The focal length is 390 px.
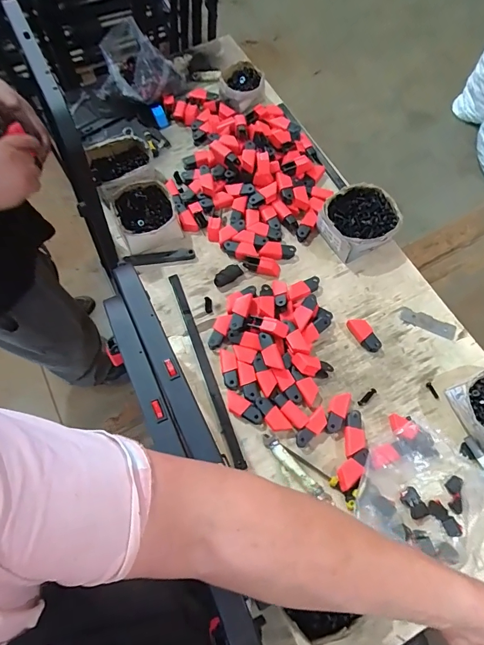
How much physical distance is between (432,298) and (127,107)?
984mm

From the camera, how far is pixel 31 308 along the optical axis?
3.186 ft

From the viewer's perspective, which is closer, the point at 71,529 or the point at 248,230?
the point at 71,529

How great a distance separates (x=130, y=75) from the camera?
1.098 metres

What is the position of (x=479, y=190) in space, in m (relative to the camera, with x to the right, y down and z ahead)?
(1.115, -0.618, 1.819)

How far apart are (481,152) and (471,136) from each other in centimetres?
23.5

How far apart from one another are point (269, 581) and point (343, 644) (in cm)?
45.9

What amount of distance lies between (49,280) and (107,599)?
2.924 feet

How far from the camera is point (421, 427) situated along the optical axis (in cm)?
69.5

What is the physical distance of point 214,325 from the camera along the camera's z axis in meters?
0.833

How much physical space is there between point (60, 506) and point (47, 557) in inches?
1.09

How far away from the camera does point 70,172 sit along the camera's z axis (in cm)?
84.7

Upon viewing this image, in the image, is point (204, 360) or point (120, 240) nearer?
point (204, 360)

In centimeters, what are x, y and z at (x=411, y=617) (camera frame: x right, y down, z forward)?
(15.0, 26.2, 34.4)

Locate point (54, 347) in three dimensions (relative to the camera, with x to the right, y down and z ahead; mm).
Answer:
(-522, 70, 1076)

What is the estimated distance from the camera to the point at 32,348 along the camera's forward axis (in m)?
1.058

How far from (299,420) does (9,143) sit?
710 millimetres

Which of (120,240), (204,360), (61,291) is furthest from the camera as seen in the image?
(61,291)

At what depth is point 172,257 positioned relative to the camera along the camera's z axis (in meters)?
0.921

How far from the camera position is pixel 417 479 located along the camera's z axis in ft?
2.360

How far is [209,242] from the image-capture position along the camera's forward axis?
93.6cm

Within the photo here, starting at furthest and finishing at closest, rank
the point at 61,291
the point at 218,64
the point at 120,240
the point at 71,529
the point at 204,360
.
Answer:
the point at 218,64 > the point at 61,291 > the point at 120,240 > the point at 204,360 > the point at 71,529

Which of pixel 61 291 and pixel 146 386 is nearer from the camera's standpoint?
pixel 146 386
